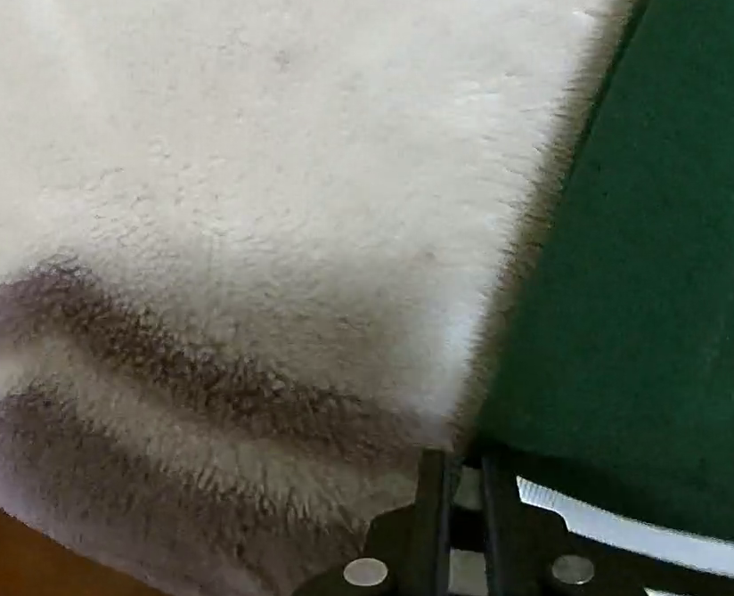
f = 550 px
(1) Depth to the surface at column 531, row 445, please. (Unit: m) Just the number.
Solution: 0.115
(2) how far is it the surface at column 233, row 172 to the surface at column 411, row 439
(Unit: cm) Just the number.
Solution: 7.5
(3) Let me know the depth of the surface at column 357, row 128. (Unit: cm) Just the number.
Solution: 12.7
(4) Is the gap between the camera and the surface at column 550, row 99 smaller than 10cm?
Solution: no
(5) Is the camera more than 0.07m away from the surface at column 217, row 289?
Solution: yes
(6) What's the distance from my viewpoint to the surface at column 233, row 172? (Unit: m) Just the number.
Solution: 0.125
